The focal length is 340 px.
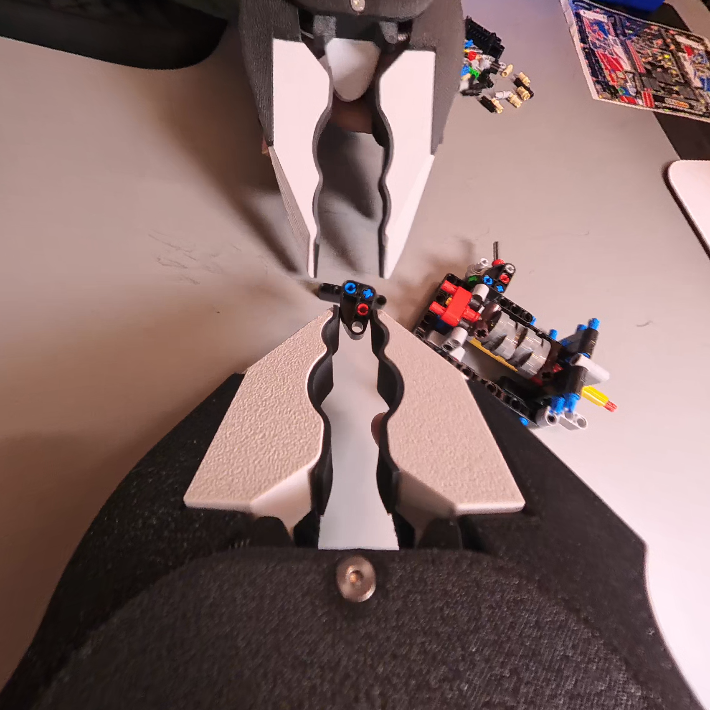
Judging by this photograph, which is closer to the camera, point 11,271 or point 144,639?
point 144,639

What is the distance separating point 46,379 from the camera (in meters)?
0.158

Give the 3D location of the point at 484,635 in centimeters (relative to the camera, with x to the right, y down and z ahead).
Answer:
(1.7, 3.7, 4.5)

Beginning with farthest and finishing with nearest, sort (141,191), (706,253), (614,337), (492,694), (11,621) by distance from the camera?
(706,253) → (614,337) → (141,191) → (11,621) → (492,694)

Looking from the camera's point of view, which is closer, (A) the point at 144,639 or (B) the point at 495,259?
(A) the point at 144,639

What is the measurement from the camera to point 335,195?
22.1 cm

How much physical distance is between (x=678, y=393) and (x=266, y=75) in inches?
11.57

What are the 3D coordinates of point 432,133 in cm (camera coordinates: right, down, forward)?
(3.7, -10.5, 15.5)

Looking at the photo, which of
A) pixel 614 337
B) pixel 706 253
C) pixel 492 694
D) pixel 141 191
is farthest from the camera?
pixel 706 253

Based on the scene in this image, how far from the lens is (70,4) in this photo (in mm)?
211

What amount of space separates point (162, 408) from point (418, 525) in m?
0.137

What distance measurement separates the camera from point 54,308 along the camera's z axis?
169mm

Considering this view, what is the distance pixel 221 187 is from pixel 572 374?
0.225 m

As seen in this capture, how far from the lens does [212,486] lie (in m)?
0.067

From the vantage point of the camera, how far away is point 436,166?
0.244 metres

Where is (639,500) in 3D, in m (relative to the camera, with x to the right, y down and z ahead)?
(0.157, 0.080, 0.187)

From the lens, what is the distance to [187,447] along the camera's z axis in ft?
0.247

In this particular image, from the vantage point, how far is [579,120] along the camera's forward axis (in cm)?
29.2

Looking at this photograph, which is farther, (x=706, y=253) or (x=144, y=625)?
(x=706, y=253)

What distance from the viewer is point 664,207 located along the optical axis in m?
0.272

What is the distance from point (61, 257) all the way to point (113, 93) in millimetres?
128

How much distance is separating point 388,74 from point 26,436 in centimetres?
22.5

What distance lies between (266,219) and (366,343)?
100 millimetres
